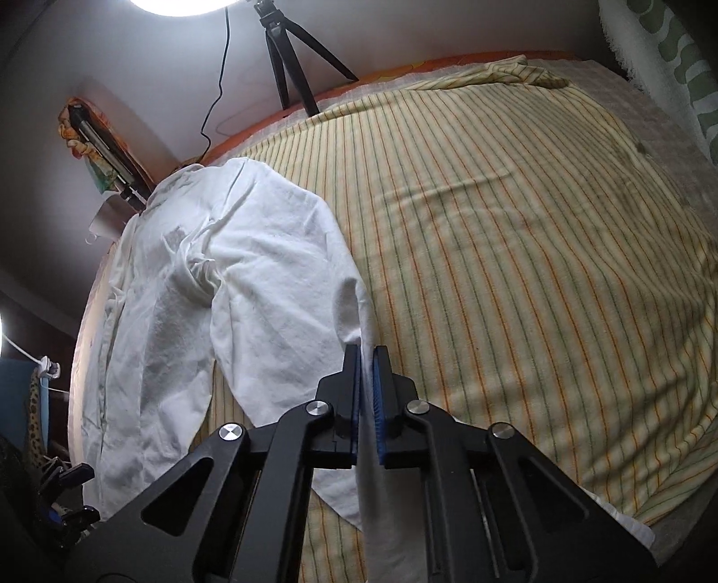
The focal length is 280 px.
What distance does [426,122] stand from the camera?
8.49 inches

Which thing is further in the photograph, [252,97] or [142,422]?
[252,97]

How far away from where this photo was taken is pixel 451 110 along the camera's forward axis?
21.1 centimetres

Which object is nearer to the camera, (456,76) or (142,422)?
(142,422)

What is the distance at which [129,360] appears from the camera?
0.203 m

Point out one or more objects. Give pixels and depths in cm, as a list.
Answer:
- yellow striped sheet [516,233]: 13.8 cm

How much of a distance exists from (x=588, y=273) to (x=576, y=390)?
6.1cm

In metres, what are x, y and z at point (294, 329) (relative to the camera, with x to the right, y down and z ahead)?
(-0.037, 0.027, 0.153)

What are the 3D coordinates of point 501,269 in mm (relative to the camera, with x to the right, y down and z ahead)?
(76, -7, 134)

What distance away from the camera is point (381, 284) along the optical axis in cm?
15.9

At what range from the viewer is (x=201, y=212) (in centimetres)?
27.2

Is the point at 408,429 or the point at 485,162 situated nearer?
the point at 408,429

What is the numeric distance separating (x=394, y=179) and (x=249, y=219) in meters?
0.129

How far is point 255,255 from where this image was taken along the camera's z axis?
0.196 metres

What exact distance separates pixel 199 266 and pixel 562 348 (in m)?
0.229

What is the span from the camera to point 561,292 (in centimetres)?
11.2

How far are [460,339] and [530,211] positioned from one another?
90 mm

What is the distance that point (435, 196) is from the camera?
0.173 meters
